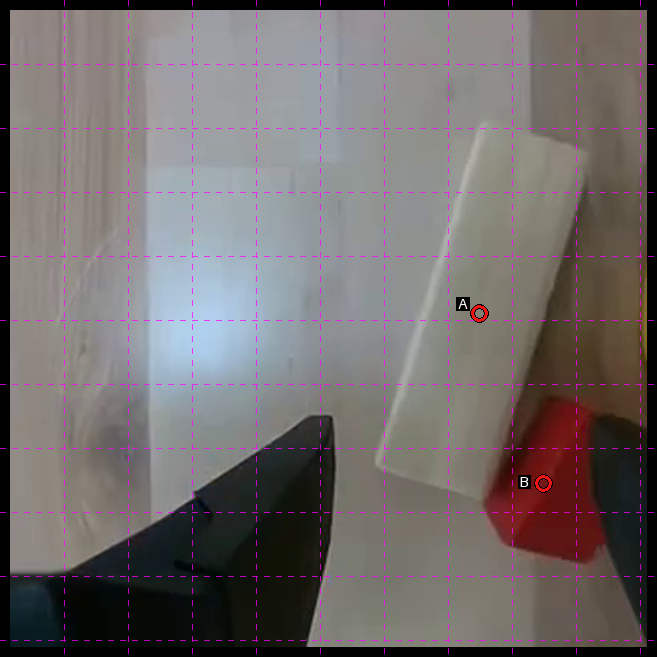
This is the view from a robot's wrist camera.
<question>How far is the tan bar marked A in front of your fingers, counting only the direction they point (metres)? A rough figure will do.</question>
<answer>0.03</answer>
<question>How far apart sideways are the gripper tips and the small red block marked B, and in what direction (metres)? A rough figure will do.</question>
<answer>right: 0.02</answer>
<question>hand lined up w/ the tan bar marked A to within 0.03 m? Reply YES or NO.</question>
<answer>YES</answer>
